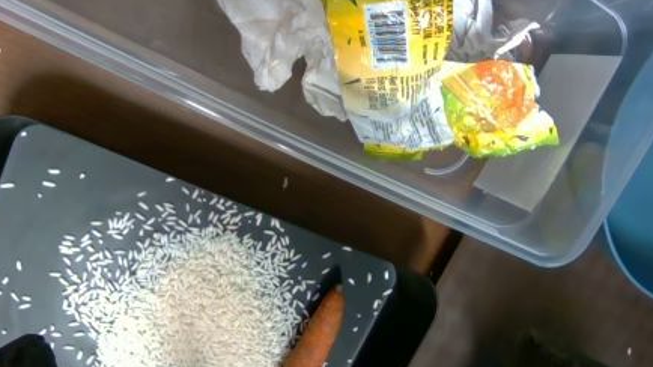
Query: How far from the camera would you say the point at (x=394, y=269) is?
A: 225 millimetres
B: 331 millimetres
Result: B: 331 millimetres
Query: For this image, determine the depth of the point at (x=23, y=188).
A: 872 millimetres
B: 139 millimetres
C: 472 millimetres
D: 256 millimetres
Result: D: 256 millimetres
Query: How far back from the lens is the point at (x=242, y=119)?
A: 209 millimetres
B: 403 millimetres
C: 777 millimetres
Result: A: 209 millimetres
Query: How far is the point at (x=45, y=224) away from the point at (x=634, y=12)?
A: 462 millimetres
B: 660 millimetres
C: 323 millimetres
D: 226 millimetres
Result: C: 323 millimetres
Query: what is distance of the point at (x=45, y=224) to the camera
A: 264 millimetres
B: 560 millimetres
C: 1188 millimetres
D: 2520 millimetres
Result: A: 264 millimetres
